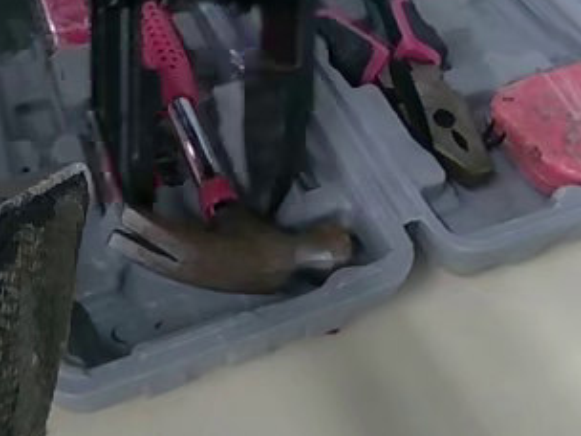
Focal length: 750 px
What distance is the grey moulded plastic tool case at (237, 343) from the camera at? Tell me briefly.
Answer: I'd estimate 227 millimetres.
What distance is the spot at (530, 335) from the camera at? Tell me briefly.
Answer: I'd estimate 253 millimetres.
What distance is the spot at (507, 6) from the camera at? Tell me briefly.
Answer: I'd estimate 329 millimetres.
What distance is the spot at (524, 392) from the camera at? Tell me briefly.
Answer: I'd estimate 242 millimetres.
What distance is the spot at (186, 425) from the camera at? Tell me briefly.
Answer: I'd estimate 227 millimetres.
